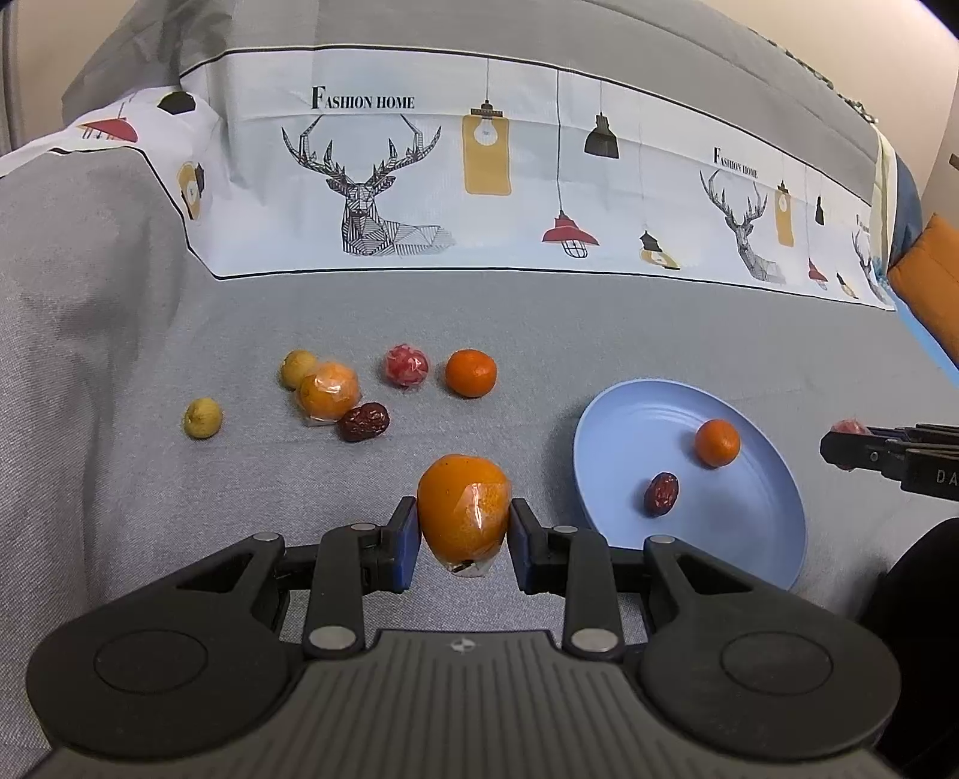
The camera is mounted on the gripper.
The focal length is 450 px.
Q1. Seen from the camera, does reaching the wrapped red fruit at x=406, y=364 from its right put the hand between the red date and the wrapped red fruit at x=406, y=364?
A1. yes

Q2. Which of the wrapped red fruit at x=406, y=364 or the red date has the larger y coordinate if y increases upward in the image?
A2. the wrapped red fruit

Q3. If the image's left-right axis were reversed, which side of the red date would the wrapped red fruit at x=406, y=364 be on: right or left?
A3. right

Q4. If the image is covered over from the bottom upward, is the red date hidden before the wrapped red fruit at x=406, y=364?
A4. yes

